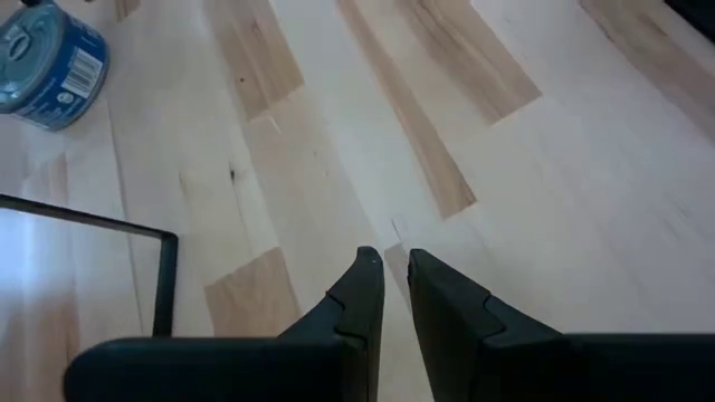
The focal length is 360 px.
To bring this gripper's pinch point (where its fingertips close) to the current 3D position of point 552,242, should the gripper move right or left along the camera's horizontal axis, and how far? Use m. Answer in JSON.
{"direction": "right", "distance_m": 0.059}

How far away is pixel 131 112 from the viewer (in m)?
0.236

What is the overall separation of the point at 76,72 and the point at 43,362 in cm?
18.4

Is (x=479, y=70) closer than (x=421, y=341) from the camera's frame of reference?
No

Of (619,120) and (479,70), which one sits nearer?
(619,120)

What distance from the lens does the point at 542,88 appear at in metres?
0.146

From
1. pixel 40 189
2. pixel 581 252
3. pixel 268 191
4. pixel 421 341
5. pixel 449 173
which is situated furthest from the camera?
pixel 40 189

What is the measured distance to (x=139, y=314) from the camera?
0.623 feet

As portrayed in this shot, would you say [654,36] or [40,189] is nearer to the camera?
[654,36]

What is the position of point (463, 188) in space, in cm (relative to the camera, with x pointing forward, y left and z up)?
(14.7, -4.1, 0.7)

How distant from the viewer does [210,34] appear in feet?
0.747

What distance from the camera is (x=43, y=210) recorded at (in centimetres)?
14.3

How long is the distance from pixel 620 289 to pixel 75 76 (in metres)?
0.326

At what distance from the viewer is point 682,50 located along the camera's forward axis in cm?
13.1

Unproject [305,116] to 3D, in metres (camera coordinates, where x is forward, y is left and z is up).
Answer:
(0.184, 0.028, 0.045)

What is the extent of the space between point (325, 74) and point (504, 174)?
0.103 m

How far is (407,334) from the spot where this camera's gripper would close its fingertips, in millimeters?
44

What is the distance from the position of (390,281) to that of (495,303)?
7.9 centimetres

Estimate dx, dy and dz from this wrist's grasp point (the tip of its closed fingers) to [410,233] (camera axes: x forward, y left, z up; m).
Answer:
(0.040, -0.010, 0.007)

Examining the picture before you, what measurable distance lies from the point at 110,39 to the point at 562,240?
0.324 metres

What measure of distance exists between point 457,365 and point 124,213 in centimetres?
21.7

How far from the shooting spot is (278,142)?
186 millimetres

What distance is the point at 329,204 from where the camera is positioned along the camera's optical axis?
166 mm

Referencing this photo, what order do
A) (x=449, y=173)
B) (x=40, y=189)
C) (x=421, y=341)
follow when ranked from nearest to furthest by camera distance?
(x=421, y=341) < (x=449, y=173) < (x=40, y=189)

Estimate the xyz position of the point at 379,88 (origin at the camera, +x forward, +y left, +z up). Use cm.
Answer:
(17.3, -0.9, 5.5)

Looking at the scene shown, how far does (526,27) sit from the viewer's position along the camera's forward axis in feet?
0.507

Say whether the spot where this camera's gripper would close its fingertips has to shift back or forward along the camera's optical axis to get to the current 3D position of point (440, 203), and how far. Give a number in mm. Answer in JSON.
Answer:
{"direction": "forward", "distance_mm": 39}
